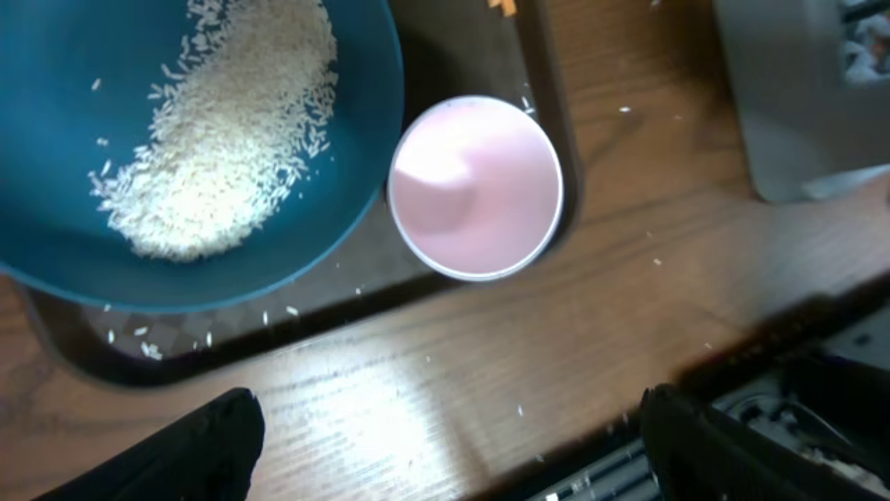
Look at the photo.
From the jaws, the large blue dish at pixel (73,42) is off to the left as seen in the photo.
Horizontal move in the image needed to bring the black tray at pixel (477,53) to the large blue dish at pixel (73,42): left.
